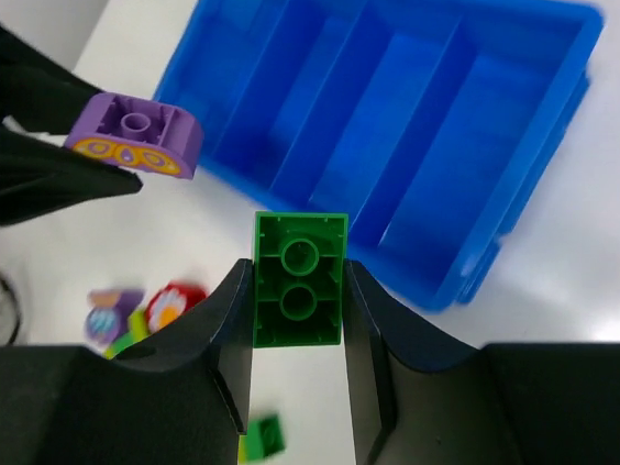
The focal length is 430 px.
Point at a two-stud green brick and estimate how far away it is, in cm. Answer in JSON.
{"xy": [298, 278], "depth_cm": 15.0}
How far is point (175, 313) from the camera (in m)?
0.433
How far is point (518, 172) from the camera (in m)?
0.246
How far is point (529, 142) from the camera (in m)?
0.246
